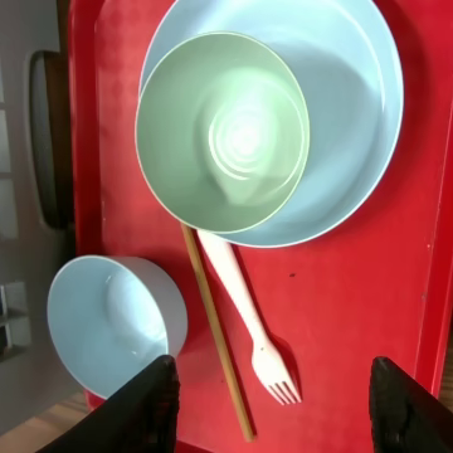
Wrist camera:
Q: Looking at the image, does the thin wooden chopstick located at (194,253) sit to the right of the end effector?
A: No.
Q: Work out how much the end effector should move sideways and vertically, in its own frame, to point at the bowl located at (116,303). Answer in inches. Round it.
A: The sideways and vertical offset from the gripper's axis to the bowl located at (116,303) is 6in left and 6in down.
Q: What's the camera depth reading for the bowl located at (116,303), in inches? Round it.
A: Its depth is about 14in.
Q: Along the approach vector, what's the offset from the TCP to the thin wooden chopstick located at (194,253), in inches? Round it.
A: The thin wooden chopstick located at (194,253) is 8in ahead.
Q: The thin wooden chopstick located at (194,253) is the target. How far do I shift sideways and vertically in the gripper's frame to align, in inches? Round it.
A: To line the gripper up with the thin wooden chopstick located at (194,253) in its own frame, it should move 2in left and 3in down.
